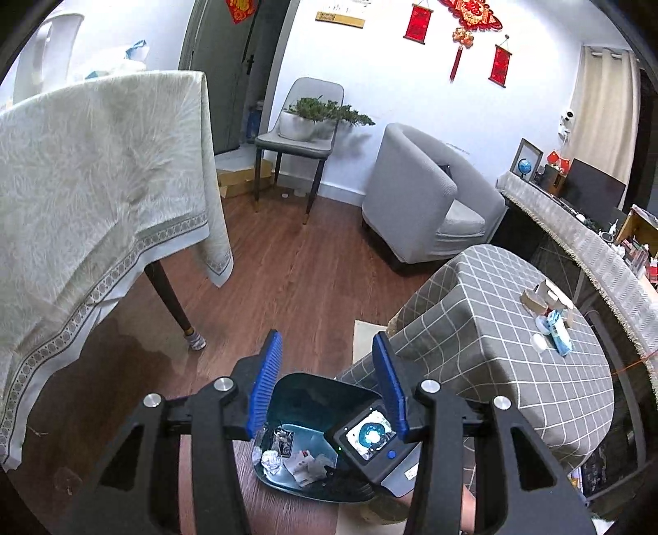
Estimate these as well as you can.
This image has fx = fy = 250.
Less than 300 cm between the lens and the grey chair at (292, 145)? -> yep
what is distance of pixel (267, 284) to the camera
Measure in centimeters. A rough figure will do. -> 98 cm
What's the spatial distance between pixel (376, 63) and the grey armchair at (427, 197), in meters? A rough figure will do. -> 1.05 m
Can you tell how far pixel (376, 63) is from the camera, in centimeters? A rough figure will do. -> 118 cm
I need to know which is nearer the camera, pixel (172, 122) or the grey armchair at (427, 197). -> pixel (172, 122)
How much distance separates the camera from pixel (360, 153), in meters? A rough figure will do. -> 1.58 m
